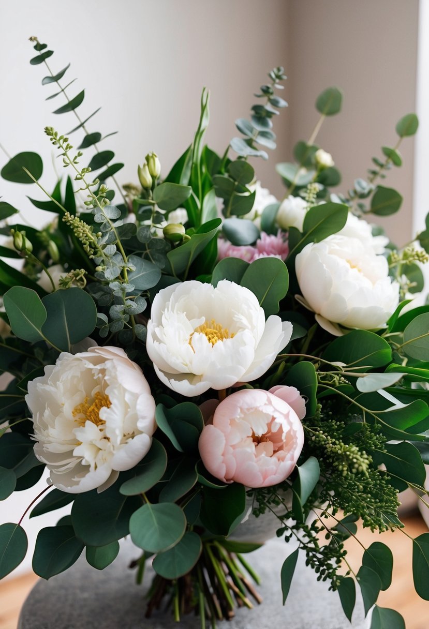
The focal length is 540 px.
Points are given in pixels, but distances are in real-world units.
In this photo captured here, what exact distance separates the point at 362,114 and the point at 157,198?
73 cm

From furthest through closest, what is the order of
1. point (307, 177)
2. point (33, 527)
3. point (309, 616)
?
1. point (33, 527)
2. point (307, 177)
3. point (309, 616)

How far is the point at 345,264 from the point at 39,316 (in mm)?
250

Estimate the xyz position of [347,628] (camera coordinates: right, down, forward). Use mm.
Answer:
(139, 329, 561)

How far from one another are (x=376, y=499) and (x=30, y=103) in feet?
2.46

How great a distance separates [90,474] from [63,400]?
6cm

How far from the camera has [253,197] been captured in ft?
1.76

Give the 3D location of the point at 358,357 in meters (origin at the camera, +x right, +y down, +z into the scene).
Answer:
(0.12, 0.03, 0.43)

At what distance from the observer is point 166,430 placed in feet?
1.21

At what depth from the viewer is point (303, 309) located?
51 centimetres

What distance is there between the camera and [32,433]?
47 centimetres

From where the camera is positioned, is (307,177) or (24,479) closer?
(24,479)

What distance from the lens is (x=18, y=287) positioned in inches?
15.5

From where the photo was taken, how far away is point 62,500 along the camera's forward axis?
1.39 ft

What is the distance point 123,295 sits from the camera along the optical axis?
0.41m

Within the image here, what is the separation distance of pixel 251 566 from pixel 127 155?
0.68 m

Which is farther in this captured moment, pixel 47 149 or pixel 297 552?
pixel 47 149

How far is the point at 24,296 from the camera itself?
0.40 m

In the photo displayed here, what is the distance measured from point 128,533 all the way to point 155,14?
89cm

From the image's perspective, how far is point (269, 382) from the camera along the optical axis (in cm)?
43

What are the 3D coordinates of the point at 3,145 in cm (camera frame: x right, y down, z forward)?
(-32, -26, 81)

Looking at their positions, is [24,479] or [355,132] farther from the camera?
[355,132]

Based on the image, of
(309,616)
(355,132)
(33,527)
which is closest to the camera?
(309,616)
